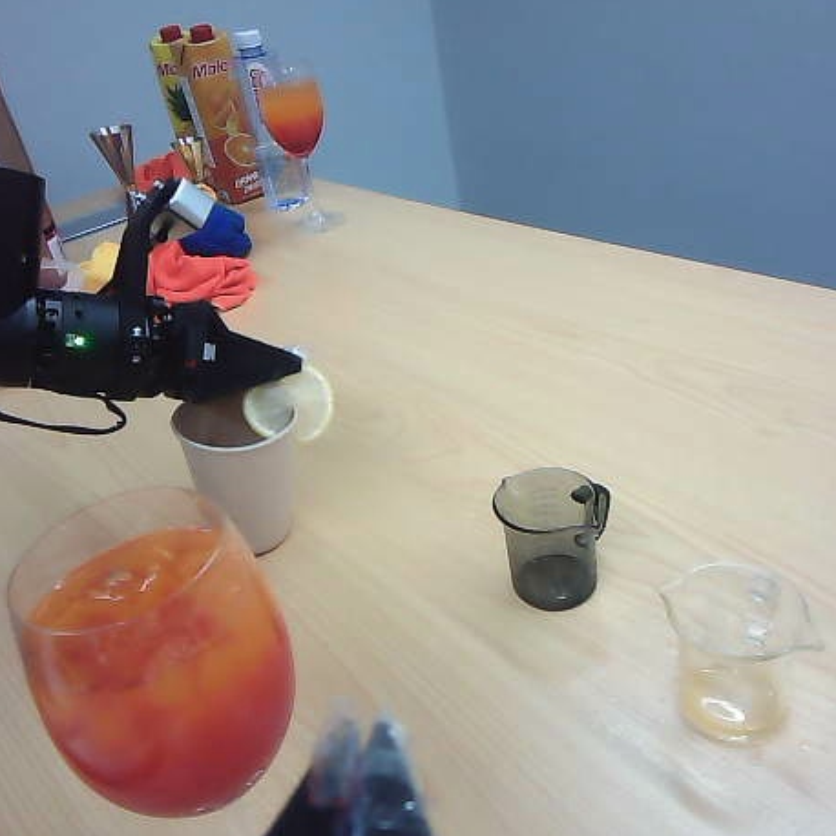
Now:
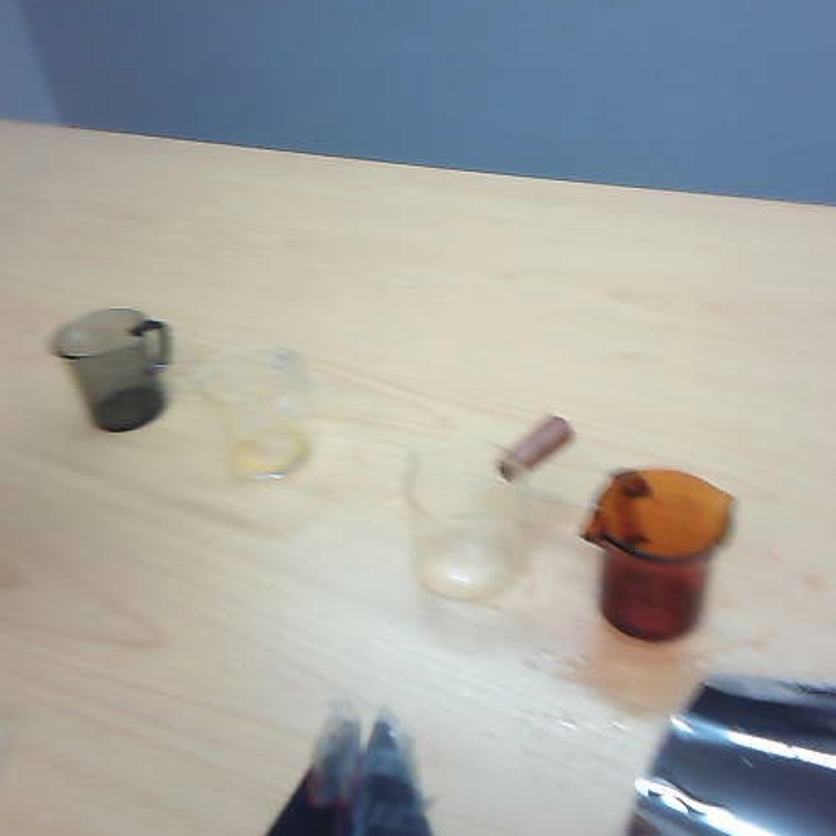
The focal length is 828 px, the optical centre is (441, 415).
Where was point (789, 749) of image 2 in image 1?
out of view
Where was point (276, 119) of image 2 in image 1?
[676, 206]
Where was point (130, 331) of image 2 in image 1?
[570, 494]
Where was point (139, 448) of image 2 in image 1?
[565, 640]
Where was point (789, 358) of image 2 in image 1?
out of view
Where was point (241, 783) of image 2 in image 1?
out of view
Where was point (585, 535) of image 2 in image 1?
out of view
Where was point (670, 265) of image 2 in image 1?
out of view
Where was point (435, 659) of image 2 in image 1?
out of view
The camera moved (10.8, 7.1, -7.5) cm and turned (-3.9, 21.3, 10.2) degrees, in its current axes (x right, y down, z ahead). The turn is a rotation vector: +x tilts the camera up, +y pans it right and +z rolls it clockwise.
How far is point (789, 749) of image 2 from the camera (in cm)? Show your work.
In image 1: out of view, so can't triangulate
Estimated depth: about 32.0 cm
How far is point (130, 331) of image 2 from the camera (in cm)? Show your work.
In image 1: (570, 494)
Lens distortion: small
Without the rotation = (570, 494) rotated by (3.9, -21.3, -10.2) degrees = (267, 441)
Parallax in x = 267 - 130 = 137 px
Pixels from centre = 267 - 441 = -174 px
Depth = (focal length * move right - pixels from centre * move ahead) / parallax = (828 * 10.8 - (-174) * (-7.5)) / 137 = (8942.4 - 1305) / 137 = 7637.4 / 137 = 55.7 cm
